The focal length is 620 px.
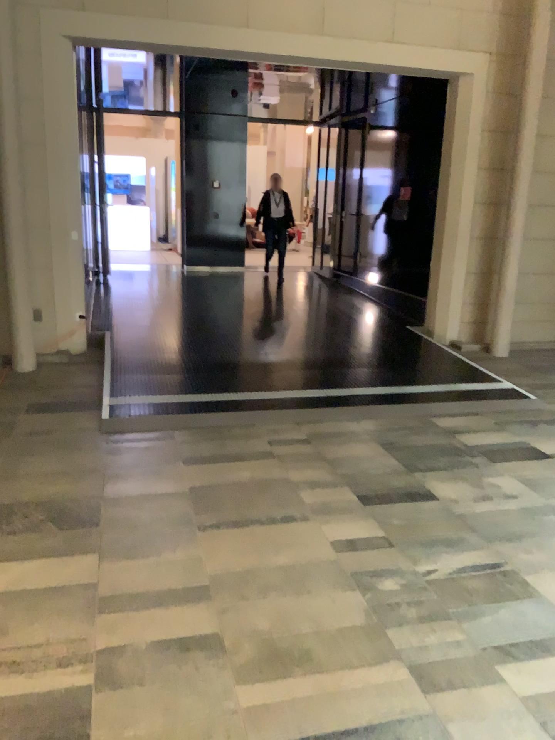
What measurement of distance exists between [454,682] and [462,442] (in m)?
2.38

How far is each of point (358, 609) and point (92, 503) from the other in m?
1.54

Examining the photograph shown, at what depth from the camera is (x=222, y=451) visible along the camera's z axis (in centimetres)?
402

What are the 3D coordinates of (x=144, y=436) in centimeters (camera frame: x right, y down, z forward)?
(-91, 47, 422)

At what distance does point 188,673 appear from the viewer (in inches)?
82.8

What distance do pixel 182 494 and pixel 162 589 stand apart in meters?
0.88

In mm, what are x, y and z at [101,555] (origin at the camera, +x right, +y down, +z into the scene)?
(-795, 838, 2770)

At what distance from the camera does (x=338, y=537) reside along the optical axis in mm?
2998

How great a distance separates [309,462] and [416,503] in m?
0.77

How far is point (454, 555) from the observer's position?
9.43ft

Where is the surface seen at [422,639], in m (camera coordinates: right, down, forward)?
(0.53, 1.01, 2.31)

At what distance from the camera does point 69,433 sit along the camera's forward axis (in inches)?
166

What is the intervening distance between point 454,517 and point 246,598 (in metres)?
1.28

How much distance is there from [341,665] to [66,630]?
1.01 metres

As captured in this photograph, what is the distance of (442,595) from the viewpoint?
257cm

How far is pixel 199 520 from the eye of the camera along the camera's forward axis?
3117 millimetres

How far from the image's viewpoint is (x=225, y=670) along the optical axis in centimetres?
212

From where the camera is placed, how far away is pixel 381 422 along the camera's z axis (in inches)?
184
